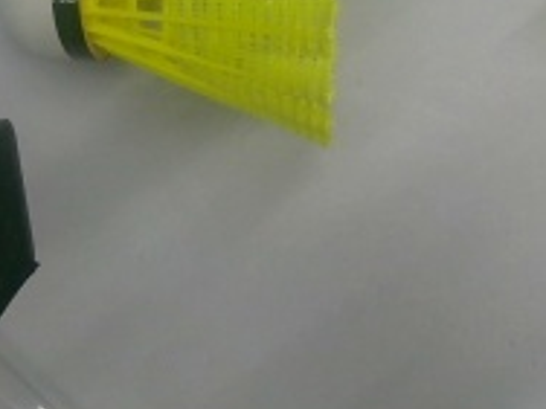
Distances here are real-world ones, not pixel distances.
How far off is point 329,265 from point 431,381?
5.5 cm

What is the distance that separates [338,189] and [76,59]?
80mm

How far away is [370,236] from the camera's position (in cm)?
19.0

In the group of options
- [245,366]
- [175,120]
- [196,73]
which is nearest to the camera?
[196,73]

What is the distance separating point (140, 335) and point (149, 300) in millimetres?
11

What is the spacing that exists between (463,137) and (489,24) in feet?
0.110

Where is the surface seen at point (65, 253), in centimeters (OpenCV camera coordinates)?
(-5.7, 1.3, 17.4)

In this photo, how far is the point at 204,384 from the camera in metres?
0.191

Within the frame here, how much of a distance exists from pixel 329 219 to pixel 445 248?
39 millimetres

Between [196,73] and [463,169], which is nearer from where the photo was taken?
[196,73]

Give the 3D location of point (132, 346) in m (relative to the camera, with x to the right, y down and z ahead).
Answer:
(-0.041, 0.041, 0.184)

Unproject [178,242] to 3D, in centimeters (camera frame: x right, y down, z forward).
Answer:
(-2.7, 1.1, 17.9)

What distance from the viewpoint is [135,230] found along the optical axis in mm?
176

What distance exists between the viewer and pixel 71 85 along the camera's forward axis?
0.538 feet

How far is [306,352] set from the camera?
19.5cm

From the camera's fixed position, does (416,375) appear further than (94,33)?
Yes

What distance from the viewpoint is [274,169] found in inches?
7.06

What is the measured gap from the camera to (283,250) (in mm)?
186

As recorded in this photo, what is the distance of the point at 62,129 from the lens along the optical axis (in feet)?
0.545

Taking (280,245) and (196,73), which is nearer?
(196,73)

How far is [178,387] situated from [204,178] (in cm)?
6.4

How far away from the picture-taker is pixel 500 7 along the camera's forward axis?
180 mm

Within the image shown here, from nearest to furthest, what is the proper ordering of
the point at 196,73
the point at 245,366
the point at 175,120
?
1. the point at 196,73
2. the point at 175,120
3. the point at 245,366
